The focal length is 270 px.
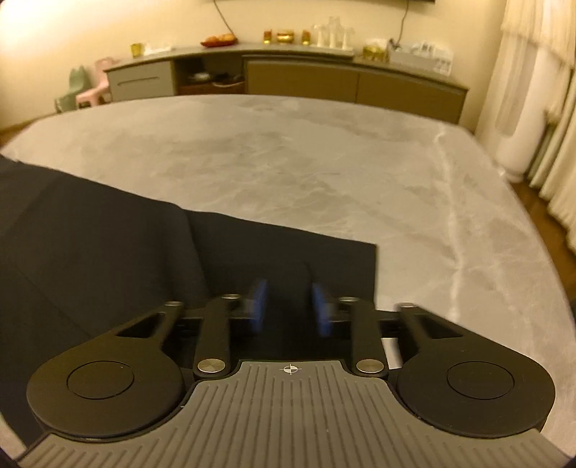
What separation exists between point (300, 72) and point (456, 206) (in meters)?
1.208

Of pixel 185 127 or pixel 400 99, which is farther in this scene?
pixel 400 99

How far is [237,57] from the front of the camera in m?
1.442

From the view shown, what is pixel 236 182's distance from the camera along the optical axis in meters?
0.259

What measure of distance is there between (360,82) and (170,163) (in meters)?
1.194

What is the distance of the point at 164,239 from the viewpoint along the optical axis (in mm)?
193

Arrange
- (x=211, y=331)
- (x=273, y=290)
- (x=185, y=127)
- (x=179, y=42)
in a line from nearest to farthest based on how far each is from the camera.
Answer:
(x=211, y=331) → (x=273, y=290) → (x=185, y=127) → (x=179, y=42)

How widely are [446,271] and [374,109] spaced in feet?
1.149

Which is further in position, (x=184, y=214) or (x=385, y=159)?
(x=385, y=159)

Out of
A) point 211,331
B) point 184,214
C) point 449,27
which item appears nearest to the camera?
point 211,331

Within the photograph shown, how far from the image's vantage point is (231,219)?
0.715 feet

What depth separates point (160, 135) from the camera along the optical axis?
337mm

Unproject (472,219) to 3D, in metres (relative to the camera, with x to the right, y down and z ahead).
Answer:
(0.185, -0.009, 0.239)

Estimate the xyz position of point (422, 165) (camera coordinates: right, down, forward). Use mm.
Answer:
(159, -77, 306)

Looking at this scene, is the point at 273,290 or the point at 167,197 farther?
the point at 167,197

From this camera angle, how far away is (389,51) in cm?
123.2

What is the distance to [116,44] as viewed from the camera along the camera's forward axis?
4.798 ft

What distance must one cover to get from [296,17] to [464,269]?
1694 mm

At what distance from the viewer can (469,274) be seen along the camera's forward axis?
188 millimetres

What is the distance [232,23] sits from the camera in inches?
52.81

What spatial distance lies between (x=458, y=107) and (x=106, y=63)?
8.363ft

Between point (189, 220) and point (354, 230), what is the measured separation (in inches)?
5.33

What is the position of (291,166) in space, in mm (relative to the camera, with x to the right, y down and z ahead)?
(-3, -64, 282)
